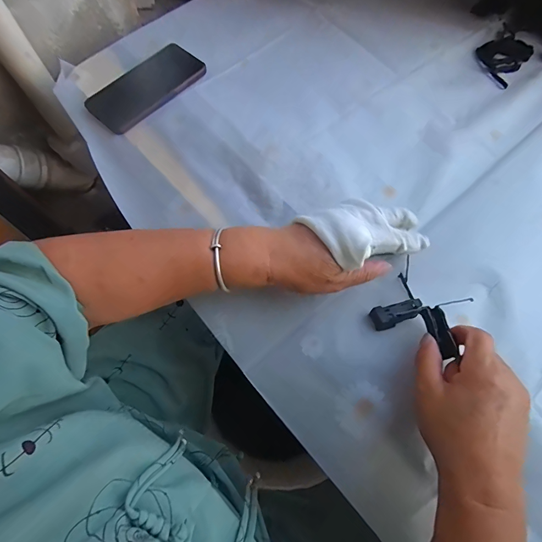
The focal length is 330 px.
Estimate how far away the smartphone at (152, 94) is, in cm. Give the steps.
Edge pixels: (98, 120), (194, 56)
True size across the line of sight ≈ 16.4 cm
Size in pixels = √((194 − 98)² + (120 − 56)²) = 115 px
Distance from the camera = focal length × true size ÷ size in pixels = 330 × 16.4 ÷ 115 = 47.1 cm
